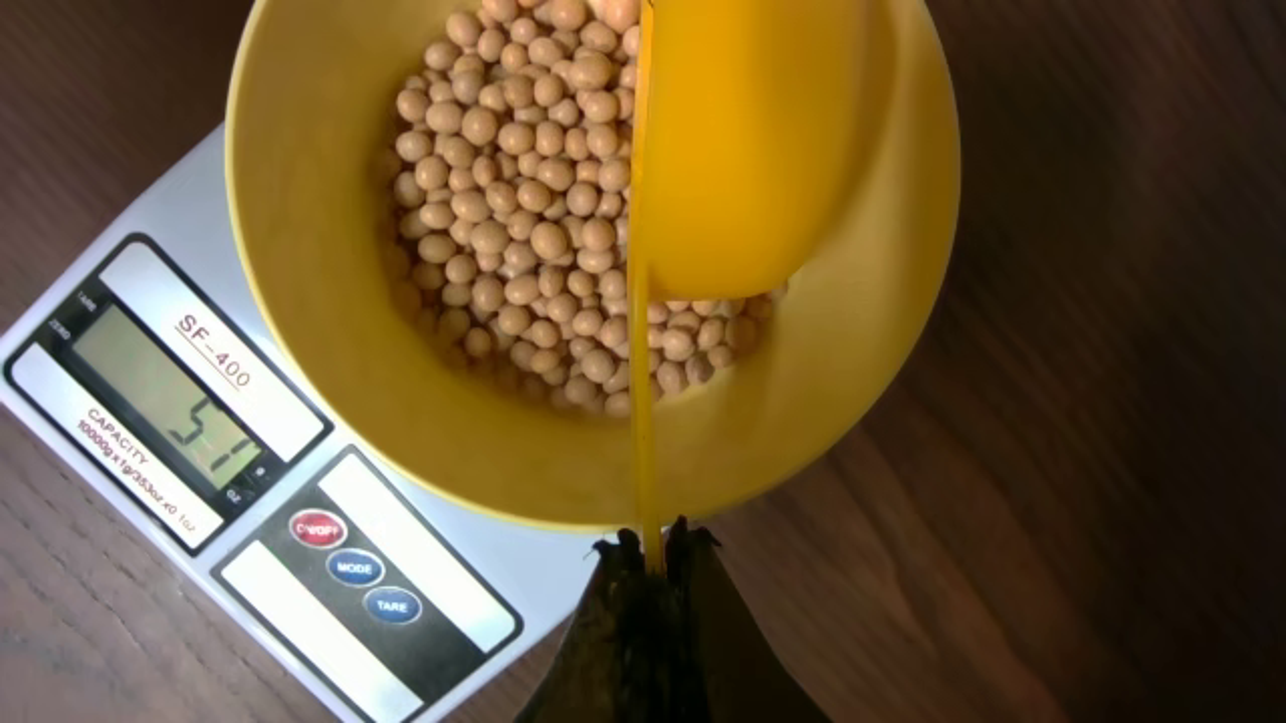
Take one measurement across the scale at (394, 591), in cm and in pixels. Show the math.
Physical span ≈ 15.1 cm
Edge pixels: (92, 243), (492, 678)
Span in the image = sqrt((492 - 92)^2 + (678 - 243)^2) = 591 px
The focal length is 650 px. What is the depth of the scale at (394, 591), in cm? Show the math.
Distance from the camera = focal length * physical span / span in the image = 650 * 15.1 / 591 = 16.6 cm
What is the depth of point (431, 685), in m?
0.179
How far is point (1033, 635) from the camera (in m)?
0.213
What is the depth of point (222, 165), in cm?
15.7
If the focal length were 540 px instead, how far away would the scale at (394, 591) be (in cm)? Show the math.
Distance from the camera = focal length * physical span / span in the image = 540 * 15.1 / 591 = 13.8 cm
